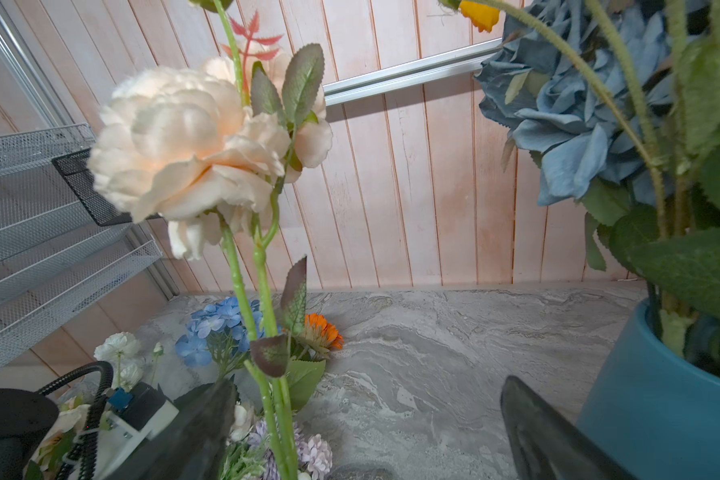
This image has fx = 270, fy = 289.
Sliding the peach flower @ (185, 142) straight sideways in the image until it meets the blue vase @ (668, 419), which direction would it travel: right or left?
Right
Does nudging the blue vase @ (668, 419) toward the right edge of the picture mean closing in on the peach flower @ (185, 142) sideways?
No
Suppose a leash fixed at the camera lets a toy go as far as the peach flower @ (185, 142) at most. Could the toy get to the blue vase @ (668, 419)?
No
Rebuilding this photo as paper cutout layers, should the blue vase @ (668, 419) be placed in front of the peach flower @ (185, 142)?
No
